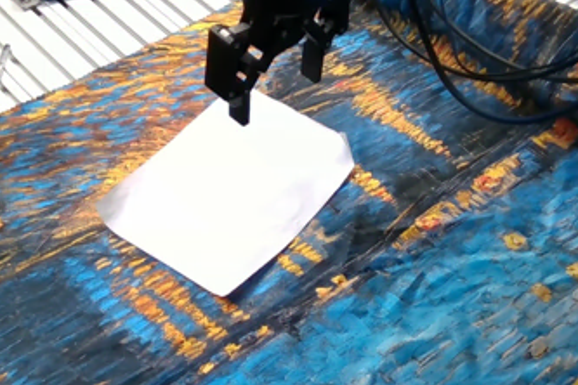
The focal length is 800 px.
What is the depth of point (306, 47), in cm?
74.1
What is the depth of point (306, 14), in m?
0.667
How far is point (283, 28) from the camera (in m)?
0.655
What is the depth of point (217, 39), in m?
0.640
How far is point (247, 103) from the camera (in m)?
0.699
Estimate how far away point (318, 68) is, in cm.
74.3
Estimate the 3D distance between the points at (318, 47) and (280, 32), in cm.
8.3
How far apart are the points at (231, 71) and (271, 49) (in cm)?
4.0
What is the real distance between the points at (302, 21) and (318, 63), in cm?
7.5
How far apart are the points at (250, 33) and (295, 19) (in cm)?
4.8
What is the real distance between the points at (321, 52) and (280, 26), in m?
0.083
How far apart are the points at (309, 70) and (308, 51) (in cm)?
2.0
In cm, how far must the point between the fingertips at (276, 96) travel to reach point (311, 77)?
4.2
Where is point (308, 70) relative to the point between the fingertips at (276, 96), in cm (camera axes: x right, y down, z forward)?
3.0, -2.7, 1.4
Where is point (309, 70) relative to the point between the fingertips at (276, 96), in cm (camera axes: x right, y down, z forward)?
3.1, -2.7, 1.2
